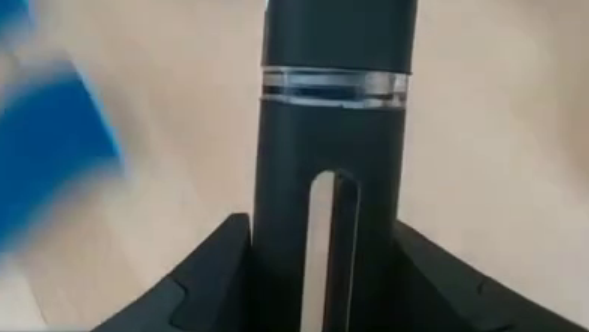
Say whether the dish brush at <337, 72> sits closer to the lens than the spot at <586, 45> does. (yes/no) Yes
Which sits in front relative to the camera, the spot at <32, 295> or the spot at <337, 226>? The spot at <337, 226>
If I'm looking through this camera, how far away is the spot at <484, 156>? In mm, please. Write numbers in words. Two hundred twenty-nine millimetres
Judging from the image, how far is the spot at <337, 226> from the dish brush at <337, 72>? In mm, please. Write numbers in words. Twenty-three millimetres
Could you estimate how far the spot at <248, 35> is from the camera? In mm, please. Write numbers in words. Two hundred sixty-seven millimetres
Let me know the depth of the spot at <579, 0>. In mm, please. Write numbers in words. Two hundred fifty-five millimetres
